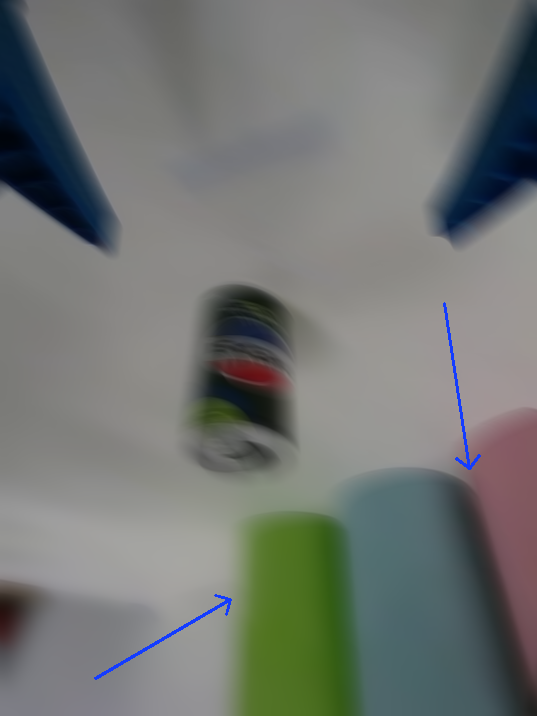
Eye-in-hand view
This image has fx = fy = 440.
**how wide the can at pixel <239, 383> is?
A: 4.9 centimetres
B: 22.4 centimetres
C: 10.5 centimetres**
A: 4.9 centimetres

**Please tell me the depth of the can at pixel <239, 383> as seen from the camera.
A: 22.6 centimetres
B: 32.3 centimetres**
A: 22.6 centimetres

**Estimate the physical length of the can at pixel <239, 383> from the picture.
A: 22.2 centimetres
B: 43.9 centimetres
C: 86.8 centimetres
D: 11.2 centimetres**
D: 11.2 centimetres

